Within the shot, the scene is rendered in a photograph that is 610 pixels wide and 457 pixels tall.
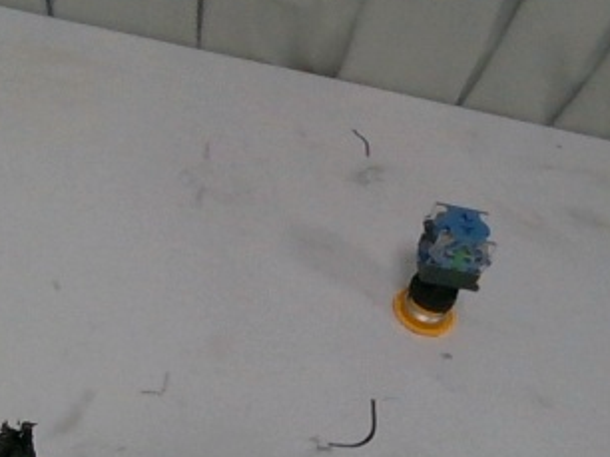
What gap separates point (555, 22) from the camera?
0.626m

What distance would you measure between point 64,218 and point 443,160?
11.72 inches

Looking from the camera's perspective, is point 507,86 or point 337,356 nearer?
point 337,356

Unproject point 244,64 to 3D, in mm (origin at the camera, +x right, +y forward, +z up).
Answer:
(-51, 669, 136)

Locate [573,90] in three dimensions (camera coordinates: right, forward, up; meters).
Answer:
(0.224, 0.677, 0.115)

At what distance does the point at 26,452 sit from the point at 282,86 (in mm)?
578

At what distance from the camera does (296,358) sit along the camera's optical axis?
0.444 meters

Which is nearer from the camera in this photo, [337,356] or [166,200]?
[337,356]

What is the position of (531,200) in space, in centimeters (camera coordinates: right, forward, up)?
(17.4, 61.9, 2.1)

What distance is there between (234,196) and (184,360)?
14.8 cm

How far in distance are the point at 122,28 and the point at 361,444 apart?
40.9 centimetres

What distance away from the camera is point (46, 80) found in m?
0.588

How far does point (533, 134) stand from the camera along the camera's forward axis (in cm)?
69.3

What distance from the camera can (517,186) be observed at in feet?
2.063

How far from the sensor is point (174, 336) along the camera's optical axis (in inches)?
17.16

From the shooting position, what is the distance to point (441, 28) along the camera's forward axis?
63.4 centimetres

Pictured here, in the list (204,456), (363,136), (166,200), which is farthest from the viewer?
(363,136)

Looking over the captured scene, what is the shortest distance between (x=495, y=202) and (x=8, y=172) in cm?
34.8

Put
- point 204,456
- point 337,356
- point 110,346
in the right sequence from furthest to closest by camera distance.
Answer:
point 337,356 → point 110,346 → point 204,456

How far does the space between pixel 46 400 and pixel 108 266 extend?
101mm

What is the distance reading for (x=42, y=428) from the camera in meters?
0.373

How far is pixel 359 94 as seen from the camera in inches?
26.62

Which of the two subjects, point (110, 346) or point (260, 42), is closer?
point (110, 346)
